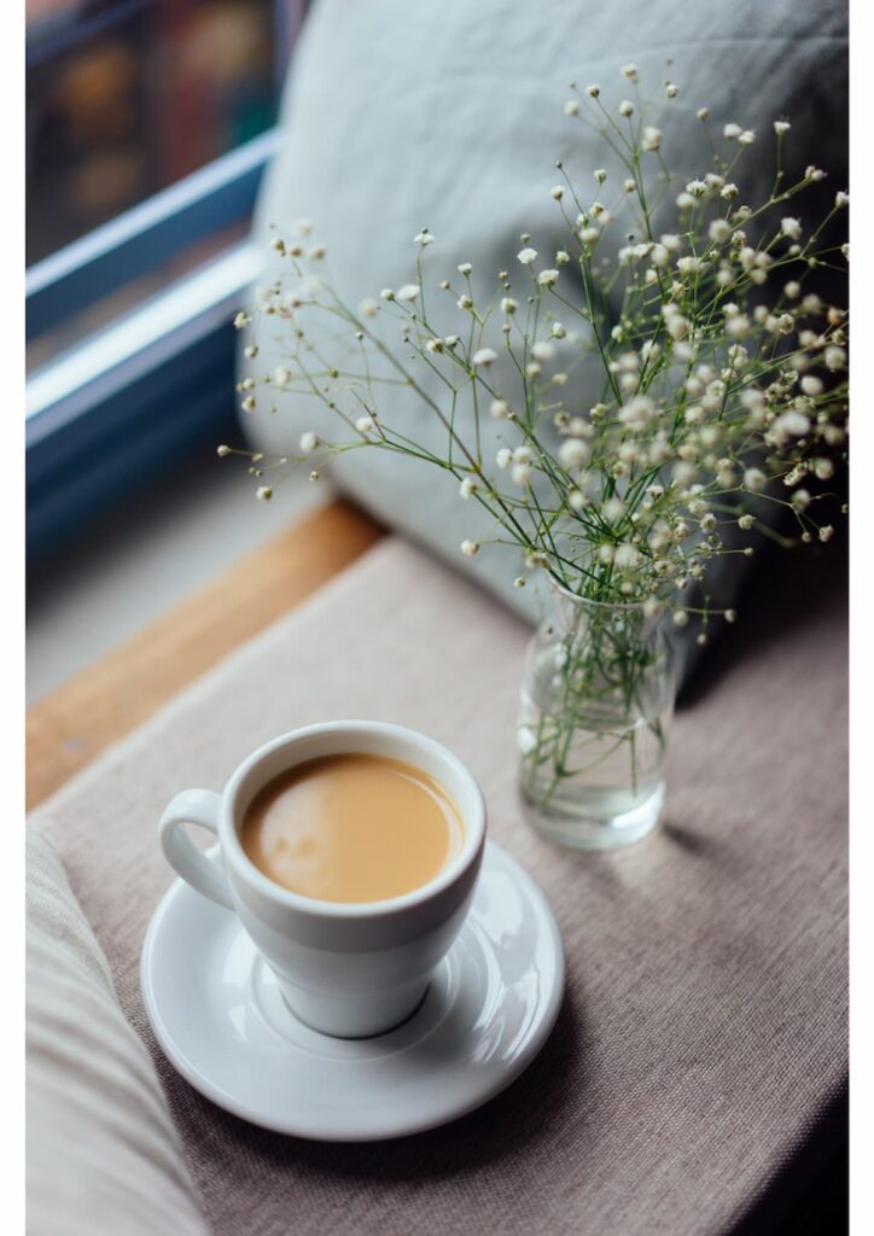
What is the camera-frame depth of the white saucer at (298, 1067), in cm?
63.9
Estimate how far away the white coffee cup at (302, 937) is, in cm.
59.6
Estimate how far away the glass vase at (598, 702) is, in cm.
77.0
